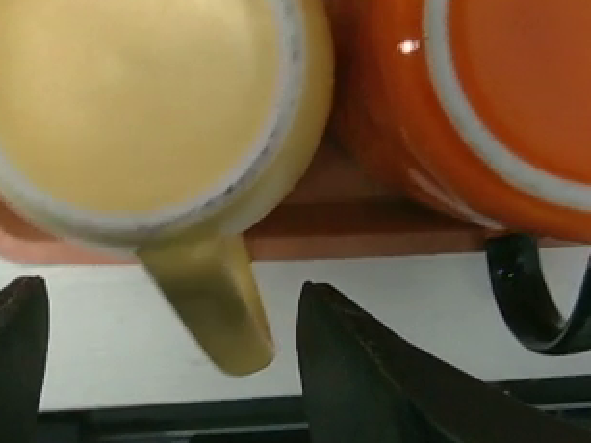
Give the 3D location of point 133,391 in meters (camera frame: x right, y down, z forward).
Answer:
(-0.057, 0.060, 0.265)

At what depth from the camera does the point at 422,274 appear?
263mm

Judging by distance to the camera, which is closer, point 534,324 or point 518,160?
point 518,160

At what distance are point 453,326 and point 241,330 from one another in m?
0.139

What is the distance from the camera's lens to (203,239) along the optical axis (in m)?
0.125

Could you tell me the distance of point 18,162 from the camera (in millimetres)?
113

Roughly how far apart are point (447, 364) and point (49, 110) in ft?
0.221

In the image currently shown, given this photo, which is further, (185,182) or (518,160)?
(518,160)

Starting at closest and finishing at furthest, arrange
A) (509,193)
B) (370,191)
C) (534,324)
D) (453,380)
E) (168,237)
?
(453,380) < (168,237) < (509,193) < (534,324) < (370,191)

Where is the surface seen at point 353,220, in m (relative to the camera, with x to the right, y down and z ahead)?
(0.016, 0.000, 0.226)

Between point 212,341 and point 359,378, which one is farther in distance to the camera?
point 212,341

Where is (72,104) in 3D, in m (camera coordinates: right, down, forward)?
(-0.034, -0.018, 0.111)

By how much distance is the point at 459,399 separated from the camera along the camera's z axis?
91mm

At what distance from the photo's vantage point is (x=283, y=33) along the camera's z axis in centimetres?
11.3

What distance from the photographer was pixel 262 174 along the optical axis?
118 mm

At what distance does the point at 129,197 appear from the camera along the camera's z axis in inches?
4.54

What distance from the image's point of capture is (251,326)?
5.82 inches

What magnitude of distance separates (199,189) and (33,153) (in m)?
0.026

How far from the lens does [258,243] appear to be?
0.217 meters

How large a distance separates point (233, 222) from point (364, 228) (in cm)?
10.1

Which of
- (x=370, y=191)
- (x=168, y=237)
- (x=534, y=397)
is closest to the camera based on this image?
(x=168, y=237)

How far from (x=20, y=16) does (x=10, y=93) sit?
0.012 metres

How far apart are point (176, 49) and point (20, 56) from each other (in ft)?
0.077
